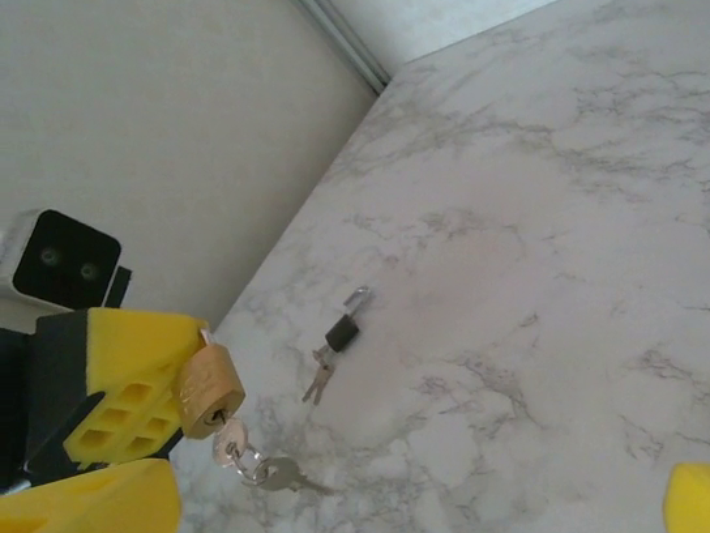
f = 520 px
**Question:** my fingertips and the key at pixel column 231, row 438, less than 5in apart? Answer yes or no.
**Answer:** Yes

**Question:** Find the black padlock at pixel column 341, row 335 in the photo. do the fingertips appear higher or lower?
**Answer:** Lower

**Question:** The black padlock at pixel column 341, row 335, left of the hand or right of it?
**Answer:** left

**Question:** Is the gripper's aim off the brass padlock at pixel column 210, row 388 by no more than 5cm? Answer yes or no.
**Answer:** No

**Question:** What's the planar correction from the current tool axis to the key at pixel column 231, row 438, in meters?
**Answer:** left: 0.062 / down: 0.042

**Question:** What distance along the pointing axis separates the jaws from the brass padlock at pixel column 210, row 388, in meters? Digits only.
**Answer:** 0.072

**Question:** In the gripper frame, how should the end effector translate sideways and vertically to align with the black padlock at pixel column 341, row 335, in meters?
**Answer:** left: 0.070 / down: 0.151

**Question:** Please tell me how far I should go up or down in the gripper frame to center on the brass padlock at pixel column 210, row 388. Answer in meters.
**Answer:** down: 0.030

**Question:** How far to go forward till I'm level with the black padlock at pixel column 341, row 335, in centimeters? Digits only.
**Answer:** 32.1

